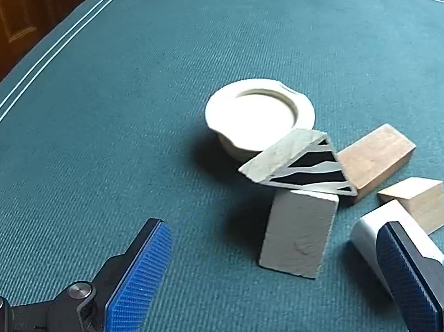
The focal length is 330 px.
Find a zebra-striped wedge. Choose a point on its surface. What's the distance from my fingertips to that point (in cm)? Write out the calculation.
Where the fingertips would meet: at (271, 221), depth ≈ 13.1 cm
Zebra-striped wedge: at (303, 167), depth ≈ 15.1 cm
Forward = object depth - fingertip depth = 15.1 - 13.1 = 2.0 cm
Right of the fingertips ≈ 1.5 cm
Down from the fingertips ≈ -2.0 cm
Distance = √(forward² + right² + down²) = √(2.0² + 1.5² + (-2.0)²) = 3.2 cm
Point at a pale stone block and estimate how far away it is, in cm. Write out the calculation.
Position in the image: (298, 239)
Edges: (266, 223), (328, 239)
Apparent span = √((328 - 266)² + (239 - 223)²) = 64 px
Physical span ≈ 3.0 cm
Depth = focal length × physical span / apparent span = 330 × 3.0 / 64 = 15.5 cm
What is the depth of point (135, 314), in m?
0.079
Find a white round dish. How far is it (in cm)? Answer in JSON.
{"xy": [259, 115], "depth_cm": 20.2}
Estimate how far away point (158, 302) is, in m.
0.134
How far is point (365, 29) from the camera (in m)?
0.342
